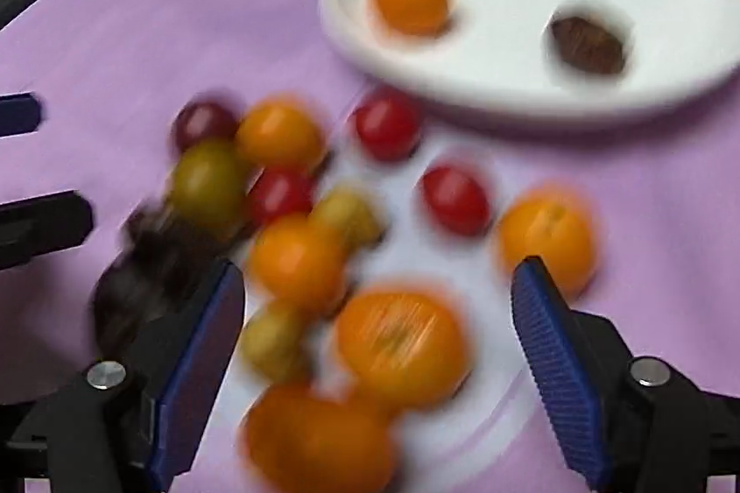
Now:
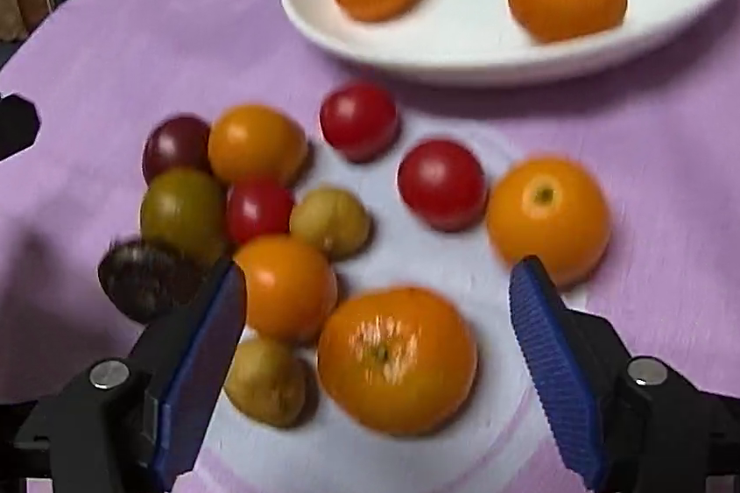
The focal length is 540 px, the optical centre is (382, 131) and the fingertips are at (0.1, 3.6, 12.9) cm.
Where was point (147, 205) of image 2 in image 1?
[175, 178]
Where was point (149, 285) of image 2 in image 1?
[168, 255]
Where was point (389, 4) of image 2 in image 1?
[425, 26]
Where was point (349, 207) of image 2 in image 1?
[367, 208]
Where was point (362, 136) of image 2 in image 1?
[385, 144]
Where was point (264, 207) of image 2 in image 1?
[285, 196]
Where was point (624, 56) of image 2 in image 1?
[630, 112]
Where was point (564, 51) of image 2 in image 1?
[578, 96]
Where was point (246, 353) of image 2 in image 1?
[259, 329]
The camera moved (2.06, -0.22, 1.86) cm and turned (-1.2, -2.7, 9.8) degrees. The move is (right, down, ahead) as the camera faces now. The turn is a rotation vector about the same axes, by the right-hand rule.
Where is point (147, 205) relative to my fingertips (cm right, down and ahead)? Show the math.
Same point in image 1: (175, 178)
Lens distortion: too large to triangulate
Estimated depth: about 19.3 cm
Right of the camera: about -9.1 cm
Down from the camera: about 2.9 cm
From the fingertips = (right, down, depth) - fingertips = (-9.1, 2.9, 19.3) - (0.1, 3.6, 12.9) = (-9.2, -0.7, 6.4) cm
Between the fingers? no
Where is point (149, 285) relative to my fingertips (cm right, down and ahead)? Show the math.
Same point in image 1: (168, 255)
Lens distortion: too large to triangulate
Estimated depth: about 16.7 cm
Right of the camera: about -8.0 cm
Down from the camera: about 5.3 cm
From the fingertips = (right, down, depth) - fingertips = (-8.0, 5.3, 16.7) - (0.1, 3.6, 12.9) = (-8.1, 1.7, 3.8) cm
Between the fingers? no
